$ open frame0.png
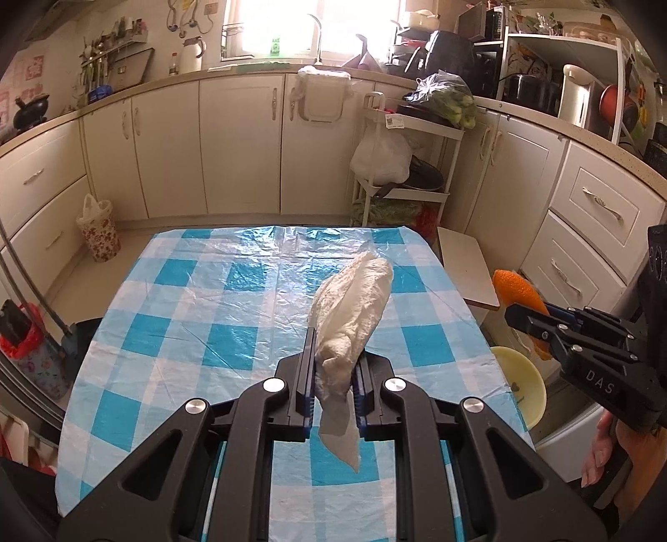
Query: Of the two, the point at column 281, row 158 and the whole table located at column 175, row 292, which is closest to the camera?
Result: whole table located at column 175, row 292
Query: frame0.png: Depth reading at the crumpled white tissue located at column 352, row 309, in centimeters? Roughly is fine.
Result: 10
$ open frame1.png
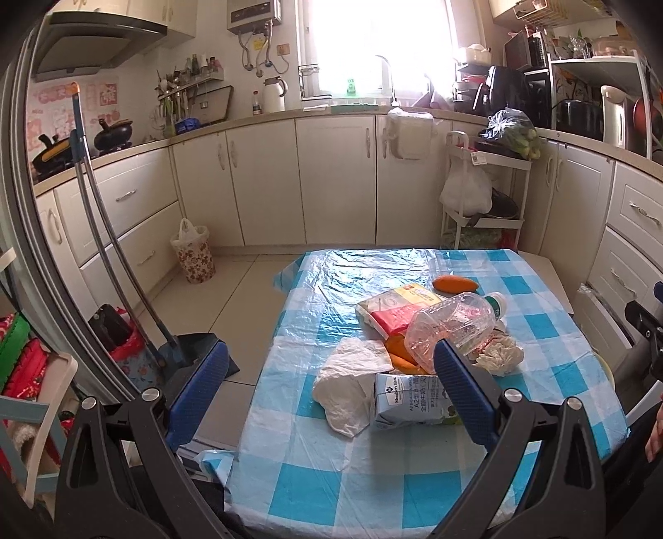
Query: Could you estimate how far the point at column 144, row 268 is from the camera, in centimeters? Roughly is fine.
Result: 103
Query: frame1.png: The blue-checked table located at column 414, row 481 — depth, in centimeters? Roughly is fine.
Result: 16
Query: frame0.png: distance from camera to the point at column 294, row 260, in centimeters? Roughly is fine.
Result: 37
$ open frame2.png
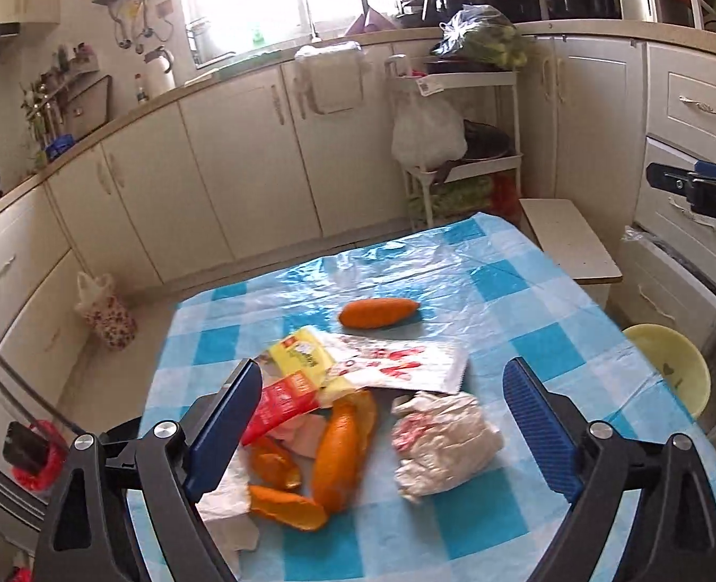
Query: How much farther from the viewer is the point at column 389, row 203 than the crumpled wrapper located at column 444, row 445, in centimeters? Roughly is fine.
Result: 99
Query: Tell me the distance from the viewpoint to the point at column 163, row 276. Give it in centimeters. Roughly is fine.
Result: 122
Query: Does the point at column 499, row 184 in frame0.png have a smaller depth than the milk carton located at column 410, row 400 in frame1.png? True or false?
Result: False.
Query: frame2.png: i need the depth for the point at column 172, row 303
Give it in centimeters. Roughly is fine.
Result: 125
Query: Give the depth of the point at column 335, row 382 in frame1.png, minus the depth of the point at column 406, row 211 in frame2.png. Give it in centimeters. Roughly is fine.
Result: -96
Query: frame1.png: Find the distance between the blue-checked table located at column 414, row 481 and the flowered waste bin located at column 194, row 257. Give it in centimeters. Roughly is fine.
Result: 130
